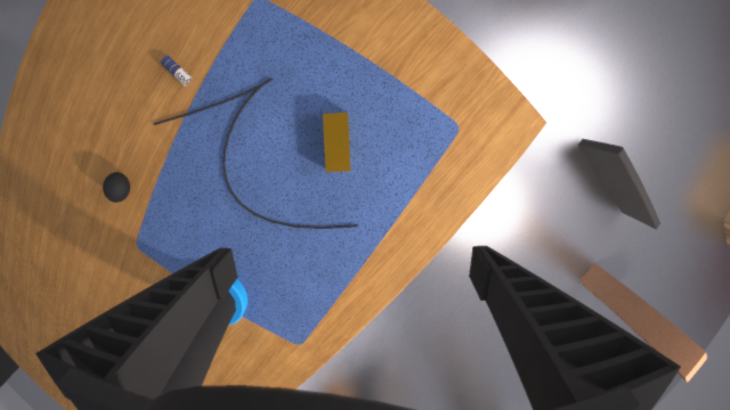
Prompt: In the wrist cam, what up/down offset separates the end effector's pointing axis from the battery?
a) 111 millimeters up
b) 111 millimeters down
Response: a)

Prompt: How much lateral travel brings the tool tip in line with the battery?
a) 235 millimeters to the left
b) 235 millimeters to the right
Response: a)

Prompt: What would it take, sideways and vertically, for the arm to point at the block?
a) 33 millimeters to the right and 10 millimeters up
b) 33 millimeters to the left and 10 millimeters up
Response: b)

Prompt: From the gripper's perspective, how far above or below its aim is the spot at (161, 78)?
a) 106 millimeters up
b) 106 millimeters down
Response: a)

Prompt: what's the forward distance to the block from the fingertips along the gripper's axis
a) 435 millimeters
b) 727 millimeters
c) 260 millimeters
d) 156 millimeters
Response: c)

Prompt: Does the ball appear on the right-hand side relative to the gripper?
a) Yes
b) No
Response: b)

